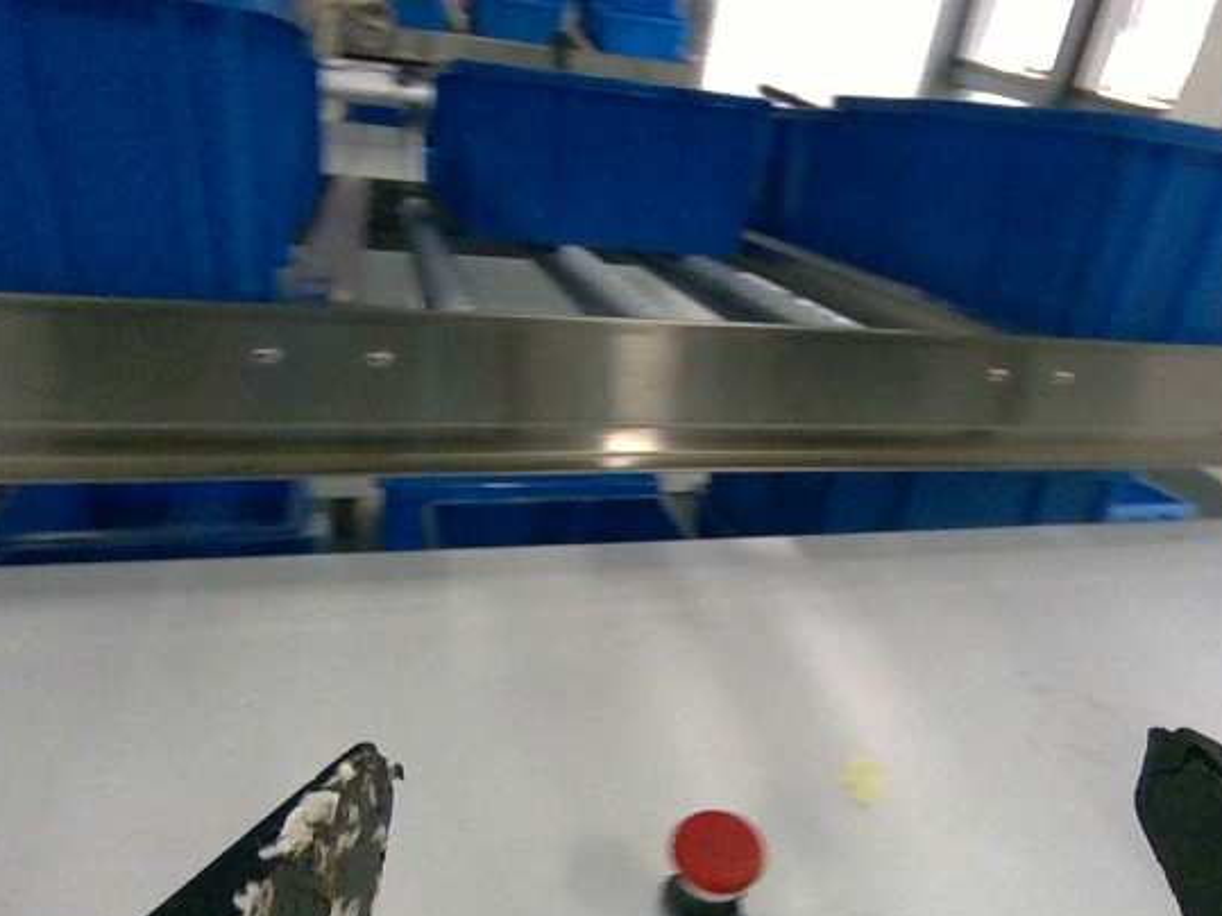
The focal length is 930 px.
- width across the red button at pixel (717, 851) (mm): 35
- the red button at pixel (717, 851) depth value (mm): 358
